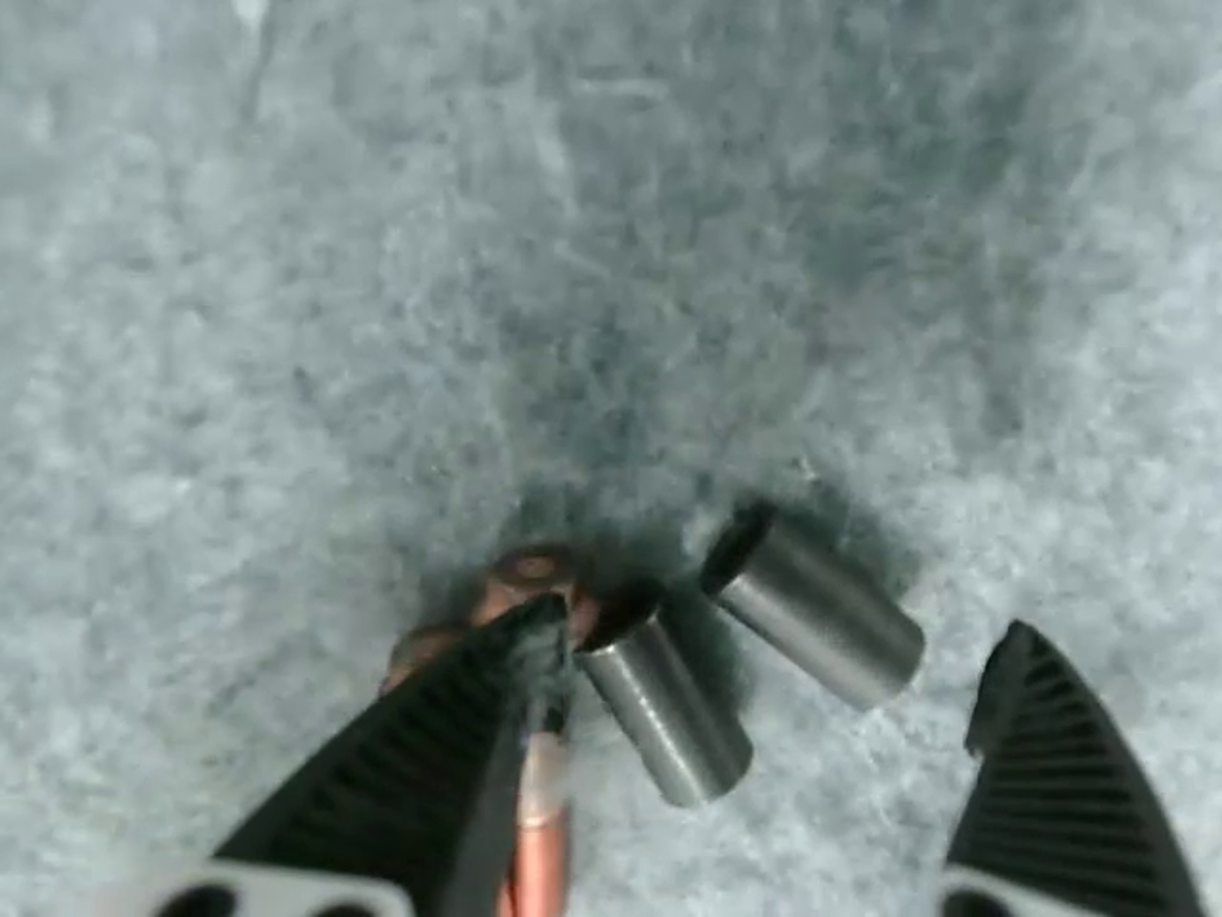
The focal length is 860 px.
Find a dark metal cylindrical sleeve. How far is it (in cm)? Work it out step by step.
Pixel: (694, 746)
Opposite edges: (606, 599), (718, 795)
Apparent size = sqrt((718 - 606)^2 + (795 - 599)^2) = 226 px
True size: about 3.6 cm
Depth = focal length * true size / apparent size = 860 * 3.6 / 226 = 13.7 cm
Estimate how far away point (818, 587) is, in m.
0.131
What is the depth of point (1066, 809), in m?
0.085
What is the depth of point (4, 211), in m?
0.122
